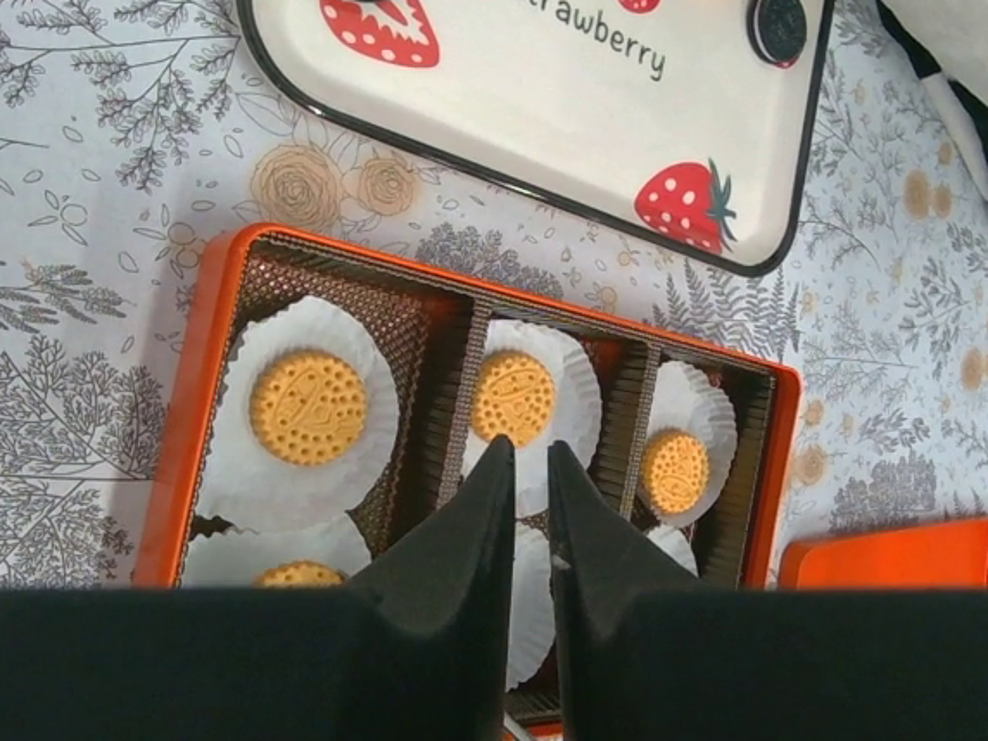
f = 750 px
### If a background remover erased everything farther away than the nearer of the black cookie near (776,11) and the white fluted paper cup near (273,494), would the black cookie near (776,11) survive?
no

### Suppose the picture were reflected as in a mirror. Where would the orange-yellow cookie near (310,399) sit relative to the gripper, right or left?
right

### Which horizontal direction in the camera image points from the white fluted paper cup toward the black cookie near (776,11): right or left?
right

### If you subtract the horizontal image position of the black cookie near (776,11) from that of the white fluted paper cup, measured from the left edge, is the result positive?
no

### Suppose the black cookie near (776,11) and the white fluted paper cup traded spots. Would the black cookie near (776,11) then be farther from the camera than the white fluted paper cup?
no

